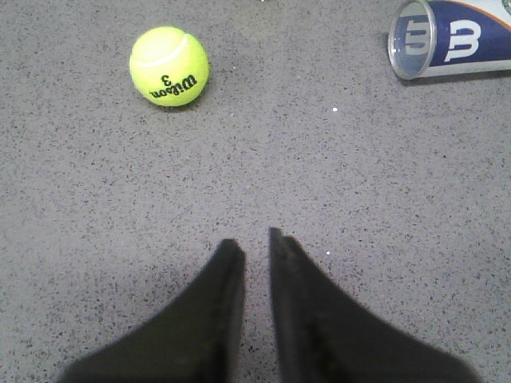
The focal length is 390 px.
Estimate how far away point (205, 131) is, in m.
0.360
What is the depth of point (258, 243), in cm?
31.2
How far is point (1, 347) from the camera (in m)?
0.264
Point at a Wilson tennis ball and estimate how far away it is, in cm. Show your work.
Position in the image: (169, 67)
Endpoints: (129, 66), (208, 66)
Span in pixels = 208 − 129 = 79 px
Real span ≈ 6.6 cm
Depth = focal length × real span / span in pixels = 390 × 6.6 / 79 = 32.6 cm
